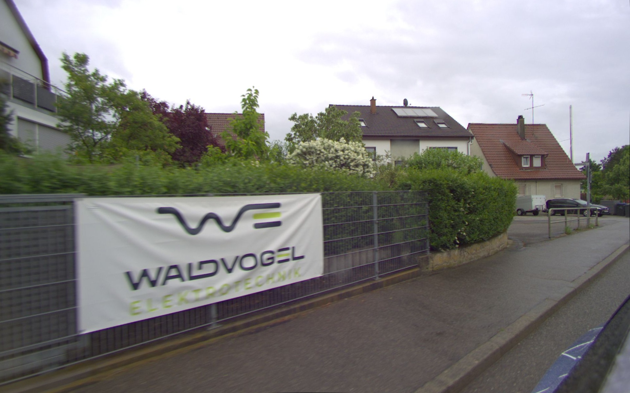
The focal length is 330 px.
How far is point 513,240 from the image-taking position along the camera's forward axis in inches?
384

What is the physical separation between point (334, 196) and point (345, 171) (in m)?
0.62

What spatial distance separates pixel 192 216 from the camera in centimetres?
301

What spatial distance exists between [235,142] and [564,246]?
9.36 meters

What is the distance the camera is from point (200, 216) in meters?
3.06

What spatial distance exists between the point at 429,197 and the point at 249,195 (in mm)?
3584

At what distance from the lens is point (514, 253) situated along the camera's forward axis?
7514 mm

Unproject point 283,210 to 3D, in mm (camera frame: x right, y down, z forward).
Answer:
(-311, 189, 3708)

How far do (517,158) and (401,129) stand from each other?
12.9 meters

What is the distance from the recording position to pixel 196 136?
15113mm

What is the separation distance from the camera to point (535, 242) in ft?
32.2

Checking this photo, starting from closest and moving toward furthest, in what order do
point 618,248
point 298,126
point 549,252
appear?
point 549,252
point 618,248
point 298,126

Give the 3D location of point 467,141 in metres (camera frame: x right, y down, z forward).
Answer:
(15.08, -4.75, 31.29)

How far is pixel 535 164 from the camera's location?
1292 inches

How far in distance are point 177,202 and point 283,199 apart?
3.86ft

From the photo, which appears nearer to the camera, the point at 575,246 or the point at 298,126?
the point at 575,246

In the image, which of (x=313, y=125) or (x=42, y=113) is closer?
(x=42, y=113)

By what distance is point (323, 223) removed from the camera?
4.74 metres

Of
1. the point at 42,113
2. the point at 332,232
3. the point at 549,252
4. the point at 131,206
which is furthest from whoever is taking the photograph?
the point at 42,113

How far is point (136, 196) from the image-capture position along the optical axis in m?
3.07

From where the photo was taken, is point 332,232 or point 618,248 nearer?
point 332,232

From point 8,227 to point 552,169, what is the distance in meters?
40.3

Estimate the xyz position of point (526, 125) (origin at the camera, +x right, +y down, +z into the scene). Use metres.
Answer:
(23.38, -7.06, 35.31)
